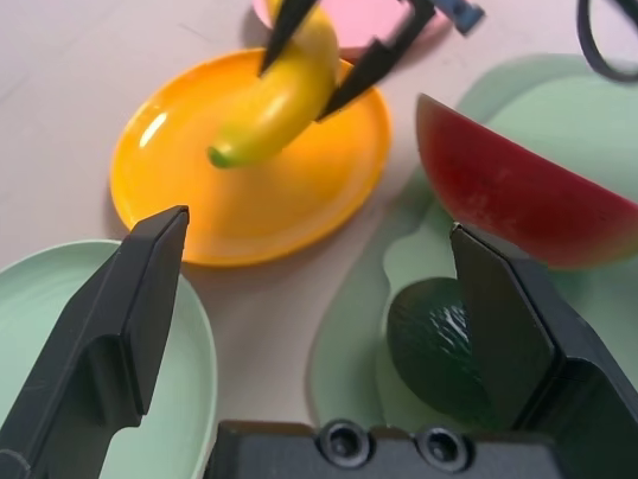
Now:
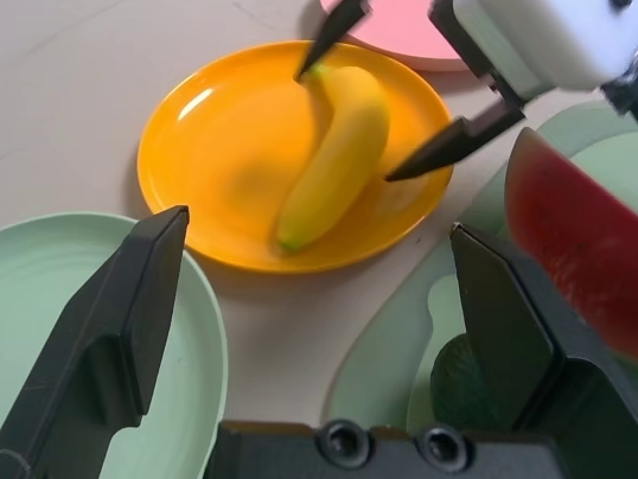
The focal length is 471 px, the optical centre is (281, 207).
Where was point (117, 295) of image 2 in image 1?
on the gripper
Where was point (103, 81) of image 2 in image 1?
[70, 120]
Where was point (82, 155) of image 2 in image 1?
[62, 192]
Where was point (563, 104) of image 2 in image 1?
[485, 67]
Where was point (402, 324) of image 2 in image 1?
[365, 289]
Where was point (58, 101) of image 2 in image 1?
[32, 146]
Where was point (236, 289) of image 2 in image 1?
[217, 286]
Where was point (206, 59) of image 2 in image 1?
[161, 83]
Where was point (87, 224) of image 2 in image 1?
[75, 253]
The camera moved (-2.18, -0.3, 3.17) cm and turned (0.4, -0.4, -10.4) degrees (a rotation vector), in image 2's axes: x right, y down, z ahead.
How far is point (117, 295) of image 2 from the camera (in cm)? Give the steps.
In image 1: it moves with the camera, so can't triangulate
Estimated depth ≈ 8.6 cm
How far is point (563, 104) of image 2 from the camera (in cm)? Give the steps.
In image 1: (485, 67)
Lens distortion: small
Corrected for the turn = (485, 67) rotated by (-0.4, 0.4, 10.4) degrees = (510, 110)
Disparity in x = 510 - 563 = -53 px
Pixels from centre = 510 - 281 = 229 px
Depth = (focal length · move right - pixels from centre · move ahead) / disparity = (471 · (-2.18) - 229 · 3.17) / (-53) = (-1026.78 - 725.93) / (-53) = -1752.71 / (-53) = 33.1 cm
